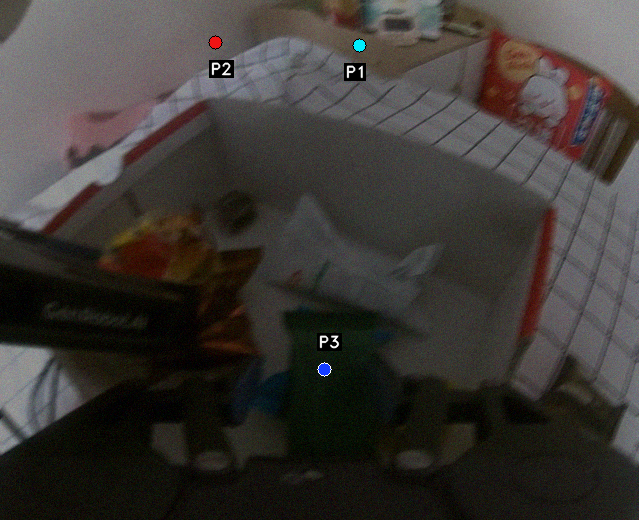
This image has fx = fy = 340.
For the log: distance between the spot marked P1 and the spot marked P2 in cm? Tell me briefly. My estimate is 28.8cm.
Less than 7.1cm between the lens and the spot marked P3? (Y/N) N
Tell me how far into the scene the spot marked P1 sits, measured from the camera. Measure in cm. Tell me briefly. The spot marked P1 sits about 48.4cm away.
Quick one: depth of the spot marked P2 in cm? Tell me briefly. Its depth is about 55.5cm.
